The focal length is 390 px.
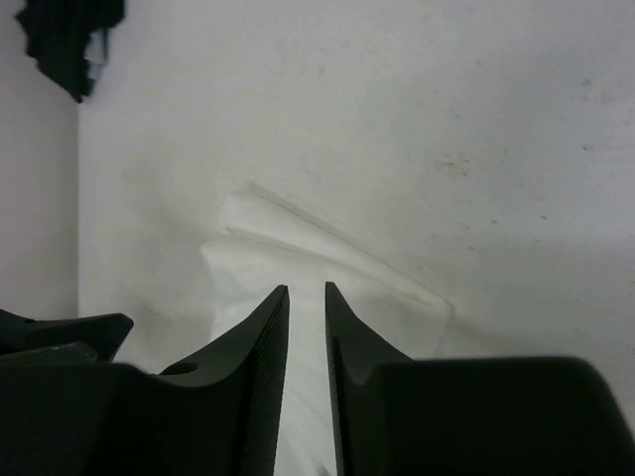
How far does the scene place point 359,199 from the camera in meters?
0.211

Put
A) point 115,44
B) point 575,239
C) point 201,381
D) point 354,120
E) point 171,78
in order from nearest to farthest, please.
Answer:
point 201,381 → point 575,239 → point 354,120 → point 171,78 → point 115,44

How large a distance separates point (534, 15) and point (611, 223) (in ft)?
0.277

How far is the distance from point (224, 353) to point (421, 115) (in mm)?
147

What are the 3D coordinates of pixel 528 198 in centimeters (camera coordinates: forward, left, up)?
(15.1, -8.2, 1.7)

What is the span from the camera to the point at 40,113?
0.618 meters

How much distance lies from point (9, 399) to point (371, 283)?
0.182 metres

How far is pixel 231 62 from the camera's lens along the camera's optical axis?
0.296m

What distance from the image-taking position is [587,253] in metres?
0.138

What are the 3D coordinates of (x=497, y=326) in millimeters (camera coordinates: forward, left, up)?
(161, -74, -35)

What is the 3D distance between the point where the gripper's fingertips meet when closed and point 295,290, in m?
0.096

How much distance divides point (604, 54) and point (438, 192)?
0.076 metres

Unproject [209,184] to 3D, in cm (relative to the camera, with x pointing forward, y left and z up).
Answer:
(32.0, 9.0, 4.6)

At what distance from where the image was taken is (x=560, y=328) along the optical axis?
14.4 cm

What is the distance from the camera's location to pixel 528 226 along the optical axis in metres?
0.152

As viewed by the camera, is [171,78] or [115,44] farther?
[115,44]

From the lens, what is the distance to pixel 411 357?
7.46 inches

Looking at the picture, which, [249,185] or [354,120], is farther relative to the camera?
[249,185]

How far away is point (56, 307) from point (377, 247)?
26.48 inches

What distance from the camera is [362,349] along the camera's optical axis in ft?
0.278

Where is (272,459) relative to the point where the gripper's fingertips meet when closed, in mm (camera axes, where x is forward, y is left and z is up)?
(-56, 6, -33)

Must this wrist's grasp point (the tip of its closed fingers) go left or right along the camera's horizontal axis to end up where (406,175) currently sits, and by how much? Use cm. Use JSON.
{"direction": "right", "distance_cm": 4.7}

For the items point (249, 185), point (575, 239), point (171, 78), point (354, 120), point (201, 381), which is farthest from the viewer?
point (171, 78)

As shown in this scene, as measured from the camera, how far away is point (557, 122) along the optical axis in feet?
0.471

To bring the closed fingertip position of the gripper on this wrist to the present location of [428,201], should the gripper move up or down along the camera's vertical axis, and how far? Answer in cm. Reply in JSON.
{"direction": "up", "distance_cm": 3.8}

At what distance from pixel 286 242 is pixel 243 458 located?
188mm

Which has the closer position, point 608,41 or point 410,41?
point 608,41
